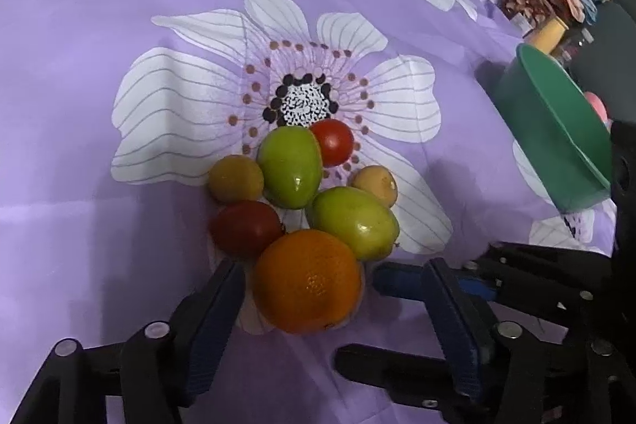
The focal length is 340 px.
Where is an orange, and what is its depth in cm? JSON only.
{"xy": [305, 278], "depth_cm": 12.0}
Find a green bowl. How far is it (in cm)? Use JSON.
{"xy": [559, 131], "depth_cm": 24.5}
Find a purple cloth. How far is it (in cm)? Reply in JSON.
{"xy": [85, 56], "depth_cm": 15.2}
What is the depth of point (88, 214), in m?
0.11
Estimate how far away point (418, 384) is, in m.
0.10
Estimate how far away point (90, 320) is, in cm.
9.4
